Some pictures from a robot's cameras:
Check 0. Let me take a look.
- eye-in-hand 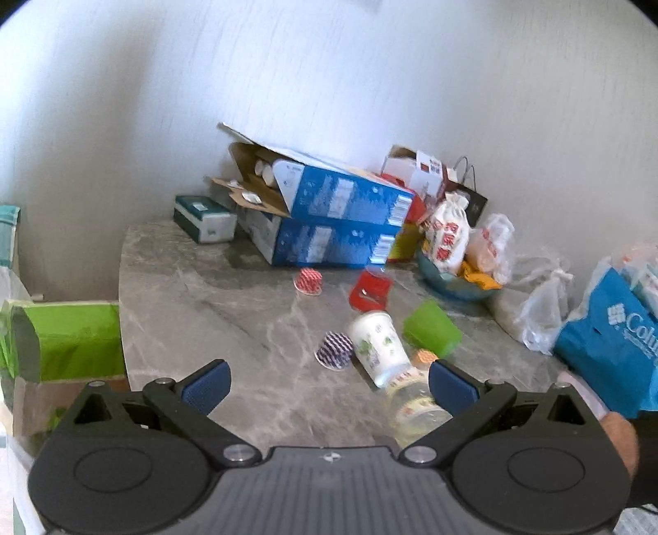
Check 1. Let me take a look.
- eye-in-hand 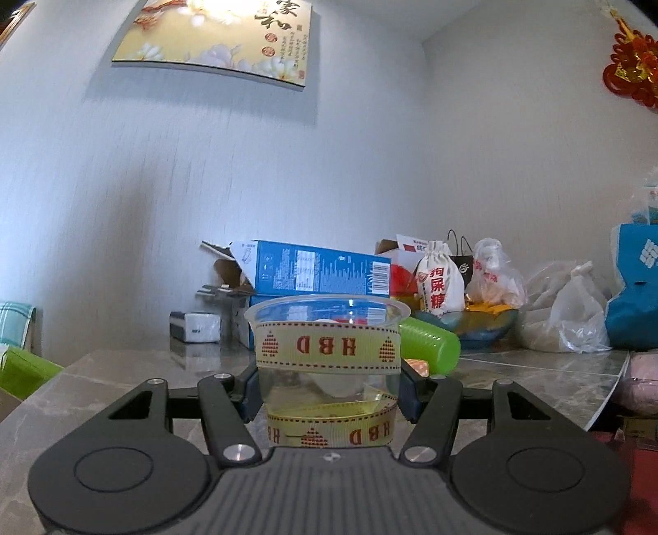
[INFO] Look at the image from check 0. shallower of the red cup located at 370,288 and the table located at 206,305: the table
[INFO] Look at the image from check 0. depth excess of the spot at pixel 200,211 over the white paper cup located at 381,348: 18.9 cm
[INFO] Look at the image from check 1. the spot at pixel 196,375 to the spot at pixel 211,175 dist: 63.3 cm
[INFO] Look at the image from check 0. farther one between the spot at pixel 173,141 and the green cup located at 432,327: the spot at pixel 173,141
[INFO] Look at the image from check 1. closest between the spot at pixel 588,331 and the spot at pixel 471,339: the spot at pixel 588,331
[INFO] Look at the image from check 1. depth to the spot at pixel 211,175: 77.0 cm
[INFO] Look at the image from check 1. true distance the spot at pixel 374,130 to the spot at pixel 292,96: 33.9 cm
